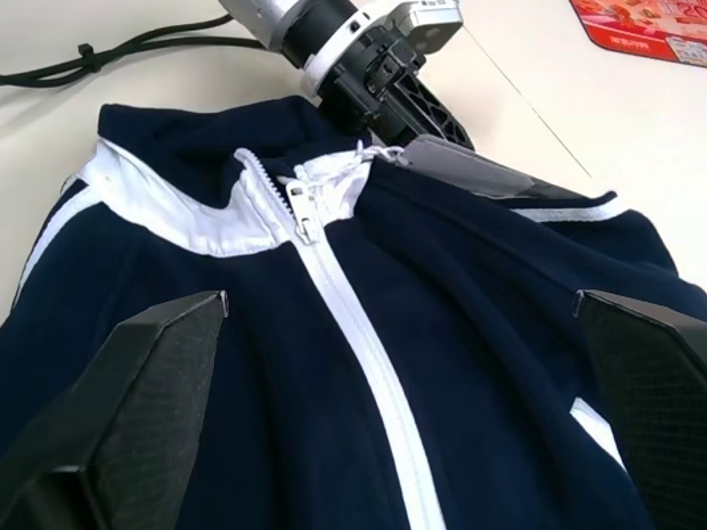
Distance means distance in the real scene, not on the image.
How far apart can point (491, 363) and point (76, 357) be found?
17.2 centimetres

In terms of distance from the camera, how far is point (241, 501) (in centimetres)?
18.0

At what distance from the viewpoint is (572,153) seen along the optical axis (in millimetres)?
397

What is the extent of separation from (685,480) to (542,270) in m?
0.196

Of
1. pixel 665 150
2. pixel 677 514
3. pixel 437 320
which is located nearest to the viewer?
pixel 677 514

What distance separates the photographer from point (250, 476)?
18.7 centimetres

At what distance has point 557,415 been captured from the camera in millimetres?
223

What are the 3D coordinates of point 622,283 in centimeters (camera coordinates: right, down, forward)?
(13.2, 0.9, 25.3)

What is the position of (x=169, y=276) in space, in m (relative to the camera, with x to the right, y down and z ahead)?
(-0.084, 0.005, 0.239)

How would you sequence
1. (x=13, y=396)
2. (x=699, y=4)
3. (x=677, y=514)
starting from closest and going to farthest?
(x=677, y=514), (x=13, y=396), (x=699, y=4)

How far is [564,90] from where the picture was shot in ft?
1.478

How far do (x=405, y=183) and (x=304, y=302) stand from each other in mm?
96

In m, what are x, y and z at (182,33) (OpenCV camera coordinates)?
(-0.126, -0.171, 0.384)

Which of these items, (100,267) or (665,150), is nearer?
(100,267)

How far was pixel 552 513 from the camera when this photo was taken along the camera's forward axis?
0.677 feet

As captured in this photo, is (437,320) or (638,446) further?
(437,320)

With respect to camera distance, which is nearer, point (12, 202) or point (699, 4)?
point (12, 202)

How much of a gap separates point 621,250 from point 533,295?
0.238 ft

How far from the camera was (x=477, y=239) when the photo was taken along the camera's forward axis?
271 mm

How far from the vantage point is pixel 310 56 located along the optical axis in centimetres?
29.2

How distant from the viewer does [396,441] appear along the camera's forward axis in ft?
0.678

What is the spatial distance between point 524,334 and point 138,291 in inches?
6.96

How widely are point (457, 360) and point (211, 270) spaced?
4.87 inches
